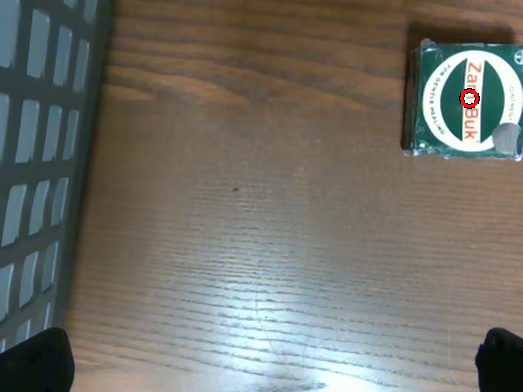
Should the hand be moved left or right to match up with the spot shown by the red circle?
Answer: Right
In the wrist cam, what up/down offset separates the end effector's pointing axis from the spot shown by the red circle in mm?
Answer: Up 23 mm
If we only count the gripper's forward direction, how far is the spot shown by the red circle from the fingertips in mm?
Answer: Approx. 165 mm
